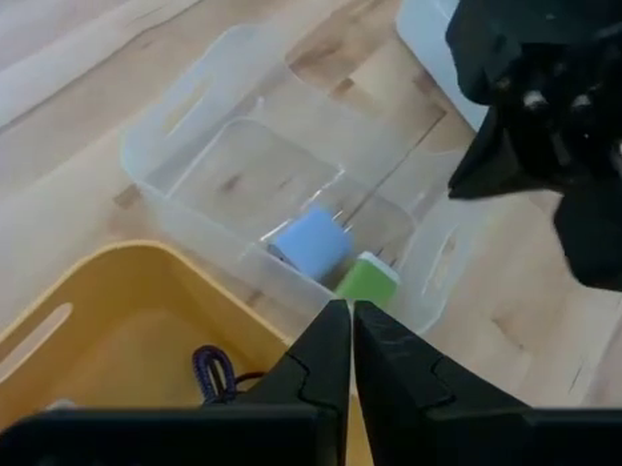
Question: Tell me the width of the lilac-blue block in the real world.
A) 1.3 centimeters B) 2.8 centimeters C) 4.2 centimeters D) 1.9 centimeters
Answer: C) 4.2 centimeters

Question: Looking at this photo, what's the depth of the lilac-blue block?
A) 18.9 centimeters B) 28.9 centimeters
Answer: B) 28.9 centimeters

